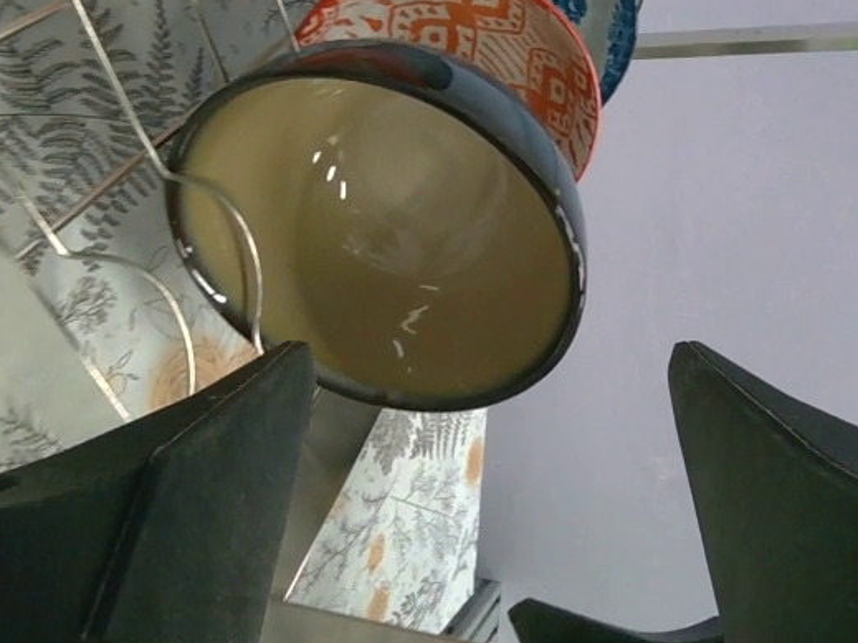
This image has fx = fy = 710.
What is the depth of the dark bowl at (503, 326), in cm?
20.8
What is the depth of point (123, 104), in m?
0.23
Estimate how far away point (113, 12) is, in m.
0.23
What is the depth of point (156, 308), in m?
0.26
